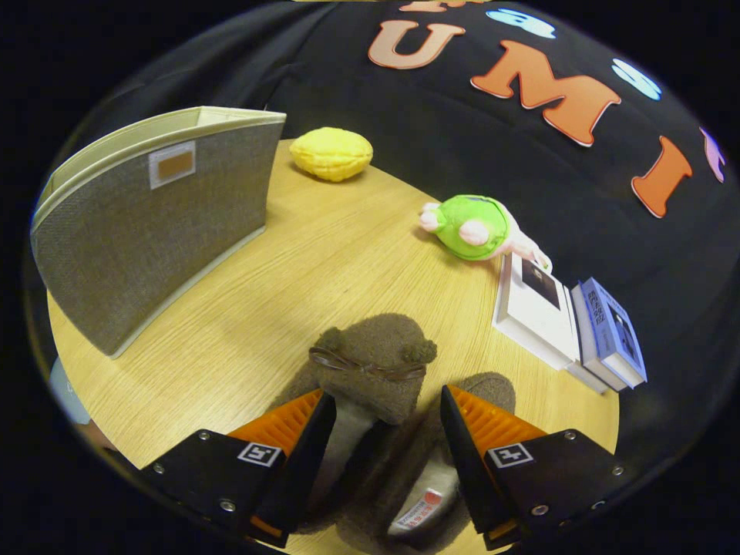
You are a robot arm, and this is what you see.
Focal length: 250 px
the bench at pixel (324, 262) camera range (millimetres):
325
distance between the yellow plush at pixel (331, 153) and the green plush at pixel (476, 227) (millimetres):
305
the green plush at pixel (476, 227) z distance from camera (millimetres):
330
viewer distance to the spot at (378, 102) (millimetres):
614
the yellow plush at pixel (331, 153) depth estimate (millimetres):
418
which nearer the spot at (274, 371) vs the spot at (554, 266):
spot at (274, 371)
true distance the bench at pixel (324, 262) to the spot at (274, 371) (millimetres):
174
